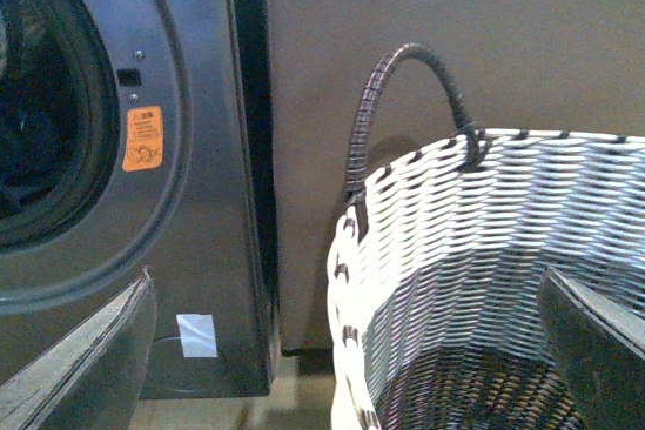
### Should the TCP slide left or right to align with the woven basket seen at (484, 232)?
Right.

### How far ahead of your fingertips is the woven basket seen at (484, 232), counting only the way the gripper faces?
261 mm.

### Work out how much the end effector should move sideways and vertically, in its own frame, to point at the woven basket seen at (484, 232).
158 mm to the right / 180 mm down.

